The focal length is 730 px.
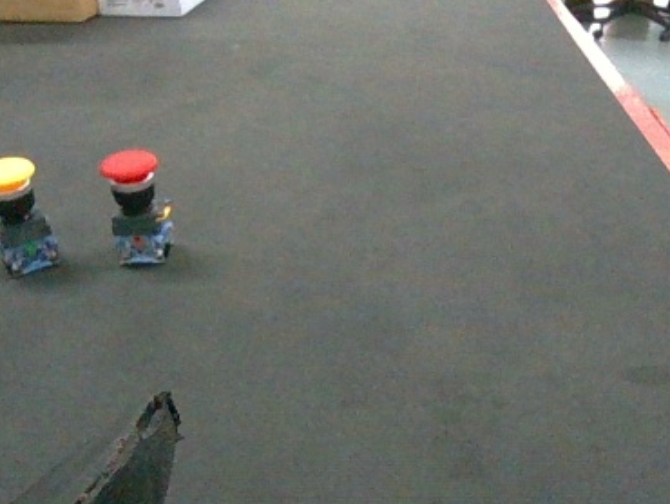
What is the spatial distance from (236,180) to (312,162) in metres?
0.079

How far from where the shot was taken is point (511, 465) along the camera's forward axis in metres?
0.365

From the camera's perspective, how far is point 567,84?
0.890 meters

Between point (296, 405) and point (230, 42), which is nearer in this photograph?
point (296, 405)

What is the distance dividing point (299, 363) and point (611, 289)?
0.226 m

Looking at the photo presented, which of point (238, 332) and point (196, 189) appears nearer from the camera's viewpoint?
point (238, 332)

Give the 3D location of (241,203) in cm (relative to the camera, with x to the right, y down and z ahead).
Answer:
(-7.8, -4.1, 62.8)

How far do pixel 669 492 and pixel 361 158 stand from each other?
446 mm

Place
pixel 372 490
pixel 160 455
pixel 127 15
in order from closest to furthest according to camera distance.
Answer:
1. pixel 160 455
2. pixel 372 490
3. pixel 127 15

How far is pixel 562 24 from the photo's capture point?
111.6 centimetres

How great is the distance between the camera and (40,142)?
2.517 ft

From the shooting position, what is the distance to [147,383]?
1.419ft

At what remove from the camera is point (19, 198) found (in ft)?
1.673

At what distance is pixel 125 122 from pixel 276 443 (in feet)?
1.721

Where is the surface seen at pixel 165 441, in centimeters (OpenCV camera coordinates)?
(-2.3, 2.6, 10.1)

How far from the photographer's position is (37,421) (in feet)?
1.346

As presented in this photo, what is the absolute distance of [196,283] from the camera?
1.710 feet

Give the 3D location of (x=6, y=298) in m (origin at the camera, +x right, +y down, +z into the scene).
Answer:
(-0.222, 0.032, 0.514)

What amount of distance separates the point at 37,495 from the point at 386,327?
1.304 ft

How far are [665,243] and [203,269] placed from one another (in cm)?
35.5

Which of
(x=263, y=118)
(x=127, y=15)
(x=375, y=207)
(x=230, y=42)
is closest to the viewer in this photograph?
(x=375, y=207)

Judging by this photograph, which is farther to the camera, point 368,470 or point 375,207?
point 375,207

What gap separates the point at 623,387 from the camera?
41.0 cm
